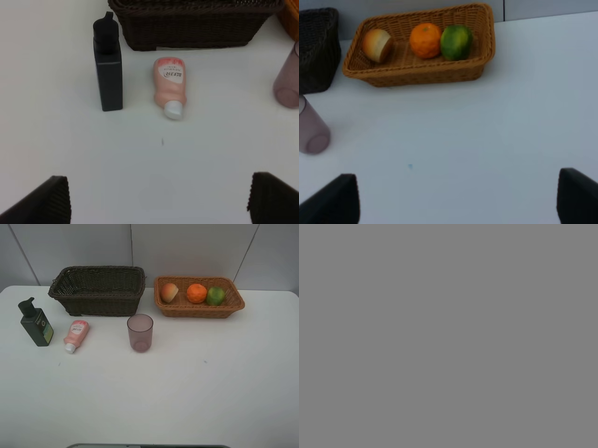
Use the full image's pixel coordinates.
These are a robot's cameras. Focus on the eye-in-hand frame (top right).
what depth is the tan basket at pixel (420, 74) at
That's 54.7 centimeters.
